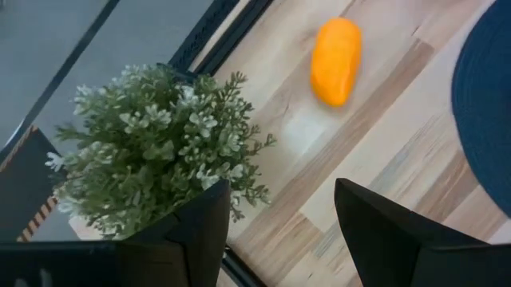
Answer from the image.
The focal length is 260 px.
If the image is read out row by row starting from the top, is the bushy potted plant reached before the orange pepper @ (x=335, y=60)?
no
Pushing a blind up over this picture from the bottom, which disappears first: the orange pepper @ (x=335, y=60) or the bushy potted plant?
the bushy potted plant
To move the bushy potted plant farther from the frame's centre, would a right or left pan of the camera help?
right
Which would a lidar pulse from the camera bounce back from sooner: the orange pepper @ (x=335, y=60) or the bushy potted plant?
the bushy potted plant
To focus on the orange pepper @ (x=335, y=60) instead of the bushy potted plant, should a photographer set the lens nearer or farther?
farther
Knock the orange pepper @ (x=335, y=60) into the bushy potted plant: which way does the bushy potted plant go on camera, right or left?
left
